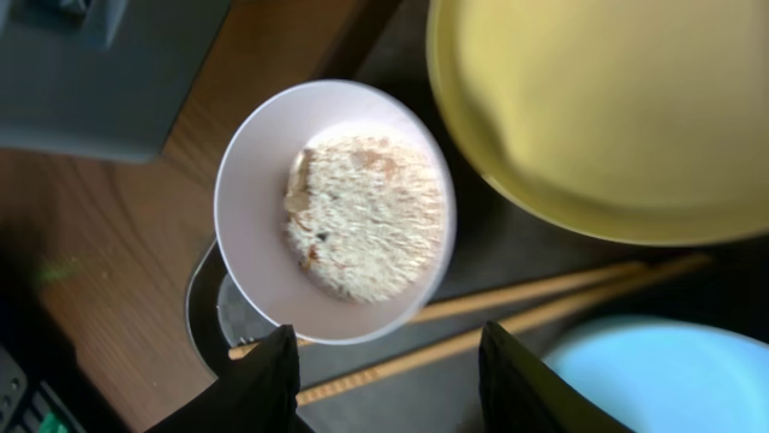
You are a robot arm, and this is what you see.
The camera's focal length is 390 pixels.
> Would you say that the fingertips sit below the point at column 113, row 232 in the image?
yes
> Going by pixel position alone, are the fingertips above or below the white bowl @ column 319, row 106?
below
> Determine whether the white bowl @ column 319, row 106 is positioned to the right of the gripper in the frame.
no
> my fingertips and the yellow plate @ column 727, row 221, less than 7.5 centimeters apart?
no
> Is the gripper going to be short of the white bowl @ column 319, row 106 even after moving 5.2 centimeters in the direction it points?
yes
